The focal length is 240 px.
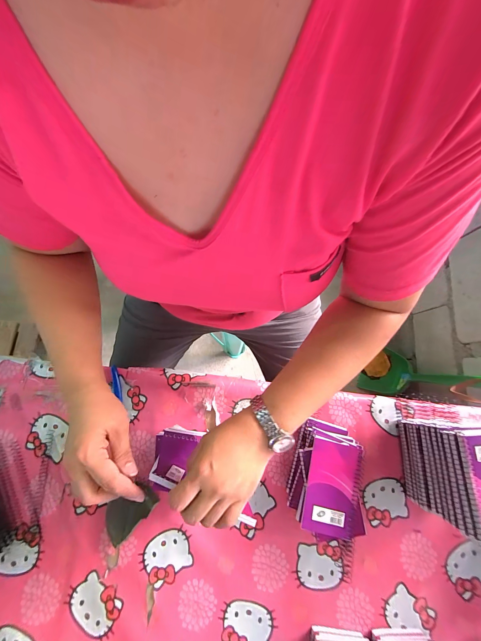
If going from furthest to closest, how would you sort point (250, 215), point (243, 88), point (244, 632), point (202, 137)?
point (244, 632) → point (250, 215) → point (202, 137) → point (243, 88)

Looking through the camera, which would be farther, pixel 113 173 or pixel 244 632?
pixel 244 632

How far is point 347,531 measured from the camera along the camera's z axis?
36.6 centimetres

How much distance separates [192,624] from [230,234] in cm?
59.5

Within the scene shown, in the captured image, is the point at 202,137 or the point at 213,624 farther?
the point at 213,624

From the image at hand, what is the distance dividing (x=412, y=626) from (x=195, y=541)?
0.381 meters

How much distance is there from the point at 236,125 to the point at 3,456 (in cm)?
62.0

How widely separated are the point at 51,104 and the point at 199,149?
92mm

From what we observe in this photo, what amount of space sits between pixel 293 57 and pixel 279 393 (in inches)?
10.50

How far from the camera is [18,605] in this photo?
1.261 feet

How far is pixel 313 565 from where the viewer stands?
0.404 meters

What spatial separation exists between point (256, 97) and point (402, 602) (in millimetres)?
702

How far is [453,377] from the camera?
0.875 meters

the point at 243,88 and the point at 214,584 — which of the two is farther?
the point at 214,584

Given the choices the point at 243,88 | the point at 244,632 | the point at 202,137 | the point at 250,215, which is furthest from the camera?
the point at 244,632

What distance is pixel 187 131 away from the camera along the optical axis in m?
0.163

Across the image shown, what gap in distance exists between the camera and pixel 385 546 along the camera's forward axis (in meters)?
0.415

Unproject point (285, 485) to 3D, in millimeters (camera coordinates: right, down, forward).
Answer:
(80, 295, 427)

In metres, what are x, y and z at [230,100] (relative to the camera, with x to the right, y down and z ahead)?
(-0.007, -0.137, 0.149)

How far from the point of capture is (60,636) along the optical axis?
0.374m

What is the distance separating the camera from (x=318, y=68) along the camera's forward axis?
0.126m

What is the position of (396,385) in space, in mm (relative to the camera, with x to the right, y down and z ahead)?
(720, 300, 1105)

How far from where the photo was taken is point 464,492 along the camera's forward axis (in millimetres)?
320
